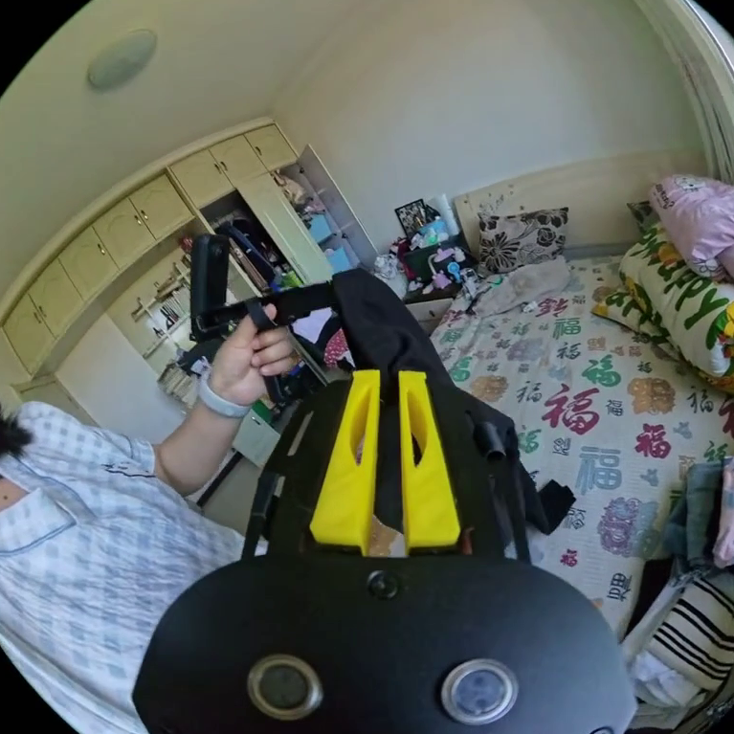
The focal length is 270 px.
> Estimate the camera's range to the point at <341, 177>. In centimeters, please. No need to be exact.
217 centimeters.
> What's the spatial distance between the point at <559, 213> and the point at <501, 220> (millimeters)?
366 millimeters.
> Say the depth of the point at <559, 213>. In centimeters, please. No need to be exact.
118 centimeters.
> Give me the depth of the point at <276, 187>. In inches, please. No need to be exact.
84 inches.
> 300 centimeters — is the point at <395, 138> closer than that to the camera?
Yes.
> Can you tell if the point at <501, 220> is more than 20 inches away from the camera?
Yes.
